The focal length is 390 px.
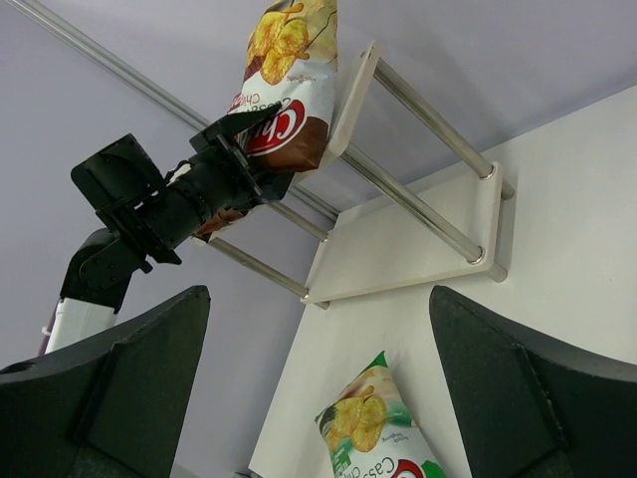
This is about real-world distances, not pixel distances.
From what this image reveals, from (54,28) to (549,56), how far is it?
0.976m

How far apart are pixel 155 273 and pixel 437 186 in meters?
0.640

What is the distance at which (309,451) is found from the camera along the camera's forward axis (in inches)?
29.08

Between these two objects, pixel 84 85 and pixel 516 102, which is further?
pixel 84 85

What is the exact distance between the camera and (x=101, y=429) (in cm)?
7.7

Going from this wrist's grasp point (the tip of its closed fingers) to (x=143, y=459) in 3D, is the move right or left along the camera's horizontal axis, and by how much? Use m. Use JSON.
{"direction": "left", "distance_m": 0.042}

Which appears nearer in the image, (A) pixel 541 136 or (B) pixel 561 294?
(B) pixel 561 294

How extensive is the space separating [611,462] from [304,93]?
0.449m

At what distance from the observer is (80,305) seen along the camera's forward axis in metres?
0.386

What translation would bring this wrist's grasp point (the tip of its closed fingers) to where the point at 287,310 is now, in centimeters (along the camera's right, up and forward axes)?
(-9.4, -16.1, 90.6)

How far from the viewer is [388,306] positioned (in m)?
0.773

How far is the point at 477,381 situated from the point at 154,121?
1005 mm

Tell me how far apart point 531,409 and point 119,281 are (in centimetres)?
39.6

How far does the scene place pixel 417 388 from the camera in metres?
0.612

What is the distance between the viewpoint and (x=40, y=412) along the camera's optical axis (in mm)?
61

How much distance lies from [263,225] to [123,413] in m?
0.986

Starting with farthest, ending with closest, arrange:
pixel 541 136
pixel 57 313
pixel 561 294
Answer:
1. pixel 541 136
2. pixel 561 294
3. pixel 57 313

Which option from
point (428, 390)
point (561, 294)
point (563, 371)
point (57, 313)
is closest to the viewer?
point (563, 371)

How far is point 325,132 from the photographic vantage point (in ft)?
1.451

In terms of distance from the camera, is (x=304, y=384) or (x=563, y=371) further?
(x=304, y=384)

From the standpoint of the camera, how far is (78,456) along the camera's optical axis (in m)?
0.071

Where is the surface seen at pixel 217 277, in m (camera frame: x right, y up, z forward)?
(-0.259, -0.084, 0.962)

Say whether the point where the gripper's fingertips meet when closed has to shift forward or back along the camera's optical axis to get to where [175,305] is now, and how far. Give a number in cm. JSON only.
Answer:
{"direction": "back", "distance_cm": 3.0}

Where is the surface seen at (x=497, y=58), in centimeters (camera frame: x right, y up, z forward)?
(28.1, 29.8, 62.2)

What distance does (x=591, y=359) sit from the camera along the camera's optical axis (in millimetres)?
77

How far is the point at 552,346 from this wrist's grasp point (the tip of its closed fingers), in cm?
8.3

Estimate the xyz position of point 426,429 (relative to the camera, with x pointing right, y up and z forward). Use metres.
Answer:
(0.151, -0.270, 0.562)
